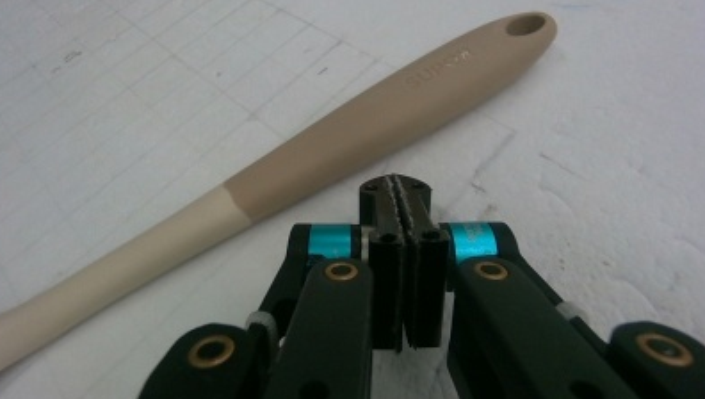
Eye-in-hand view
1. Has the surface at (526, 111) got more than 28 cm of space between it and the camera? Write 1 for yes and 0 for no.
0
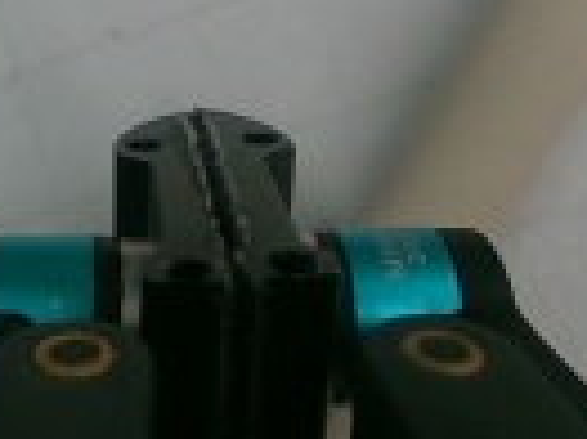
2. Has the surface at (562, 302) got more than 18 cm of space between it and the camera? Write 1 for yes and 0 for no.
0
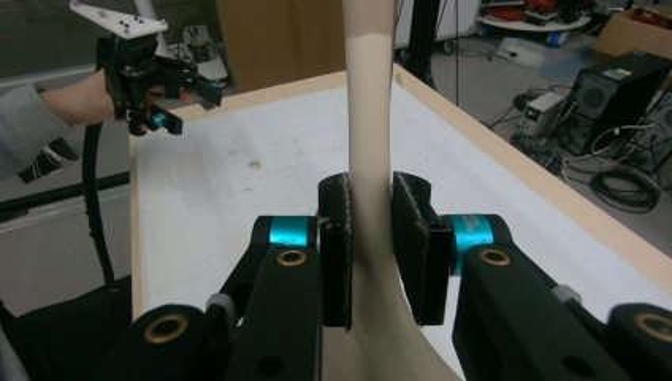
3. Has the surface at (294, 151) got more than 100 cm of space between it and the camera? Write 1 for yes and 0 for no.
0
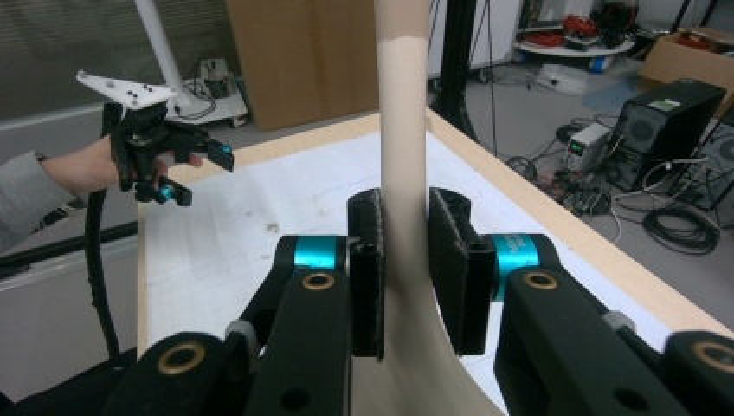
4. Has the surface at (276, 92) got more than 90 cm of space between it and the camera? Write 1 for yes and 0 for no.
1
